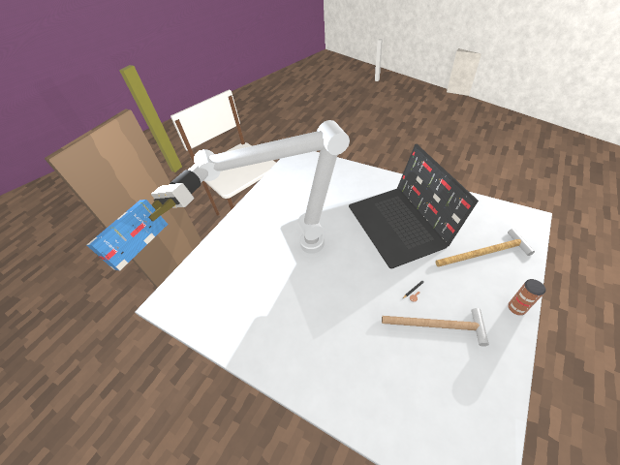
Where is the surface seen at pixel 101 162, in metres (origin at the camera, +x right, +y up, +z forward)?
(-0.957, 0.322, 1.466)

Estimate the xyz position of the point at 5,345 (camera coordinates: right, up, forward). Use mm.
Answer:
(-1861, -689, 1953)

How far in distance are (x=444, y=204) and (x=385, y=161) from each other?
173.3cm

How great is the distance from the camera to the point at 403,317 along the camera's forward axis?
1002 millimetres

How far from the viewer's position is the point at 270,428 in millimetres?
1547

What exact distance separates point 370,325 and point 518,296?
44.6 cm

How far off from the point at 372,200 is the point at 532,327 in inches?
27.95

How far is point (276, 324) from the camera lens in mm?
1046

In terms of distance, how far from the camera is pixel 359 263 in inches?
46.11

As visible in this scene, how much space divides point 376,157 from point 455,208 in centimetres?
183.4

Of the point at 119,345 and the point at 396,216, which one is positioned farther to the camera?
the point at 119,345

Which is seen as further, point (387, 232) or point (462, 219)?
point (387, 232)

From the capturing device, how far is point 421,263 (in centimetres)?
114.9

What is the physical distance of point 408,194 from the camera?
1333 mm

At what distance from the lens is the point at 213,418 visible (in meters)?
1.60

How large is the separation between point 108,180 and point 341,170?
3.651ft

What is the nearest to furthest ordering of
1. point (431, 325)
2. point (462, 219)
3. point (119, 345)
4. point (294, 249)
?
point (431, 325) < point (462, 219) < point (294, 249) < point (119, 345)

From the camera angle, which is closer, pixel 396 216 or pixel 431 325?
pixel 431 325

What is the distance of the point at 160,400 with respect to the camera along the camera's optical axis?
5.486 feet

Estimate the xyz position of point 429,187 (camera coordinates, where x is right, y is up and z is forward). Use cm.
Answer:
(45.3, 17.1, 121.1)

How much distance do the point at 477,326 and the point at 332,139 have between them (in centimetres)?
70.0

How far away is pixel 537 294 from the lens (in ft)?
2.94

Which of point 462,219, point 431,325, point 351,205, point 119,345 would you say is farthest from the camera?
point 119,345
